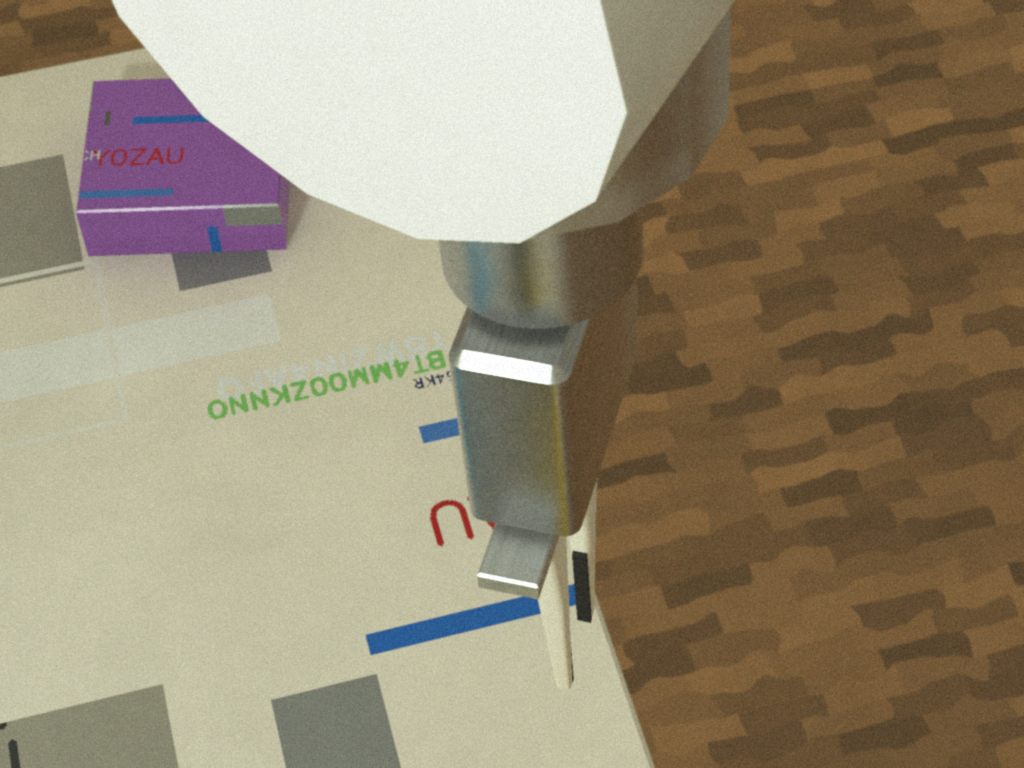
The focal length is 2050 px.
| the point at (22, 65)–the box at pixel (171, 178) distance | 1.487 m. |
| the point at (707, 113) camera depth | 0.401 m. |
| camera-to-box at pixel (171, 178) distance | 0.853 m. |
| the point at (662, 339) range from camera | 2.017 m. |
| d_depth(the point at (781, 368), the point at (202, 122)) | 1.120 m. |
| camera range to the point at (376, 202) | 0.376 m. |
